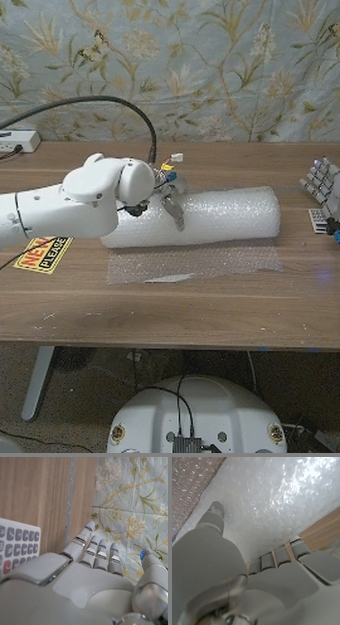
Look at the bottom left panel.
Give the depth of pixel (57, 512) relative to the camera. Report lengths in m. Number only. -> 0.18
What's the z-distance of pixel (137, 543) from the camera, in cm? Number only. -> 43
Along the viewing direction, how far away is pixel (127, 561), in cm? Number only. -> 45
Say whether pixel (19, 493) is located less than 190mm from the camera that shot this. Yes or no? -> Yes
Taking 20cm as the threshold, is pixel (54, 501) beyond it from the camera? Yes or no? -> No
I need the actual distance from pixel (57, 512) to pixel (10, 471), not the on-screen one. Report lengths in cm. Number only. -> 8
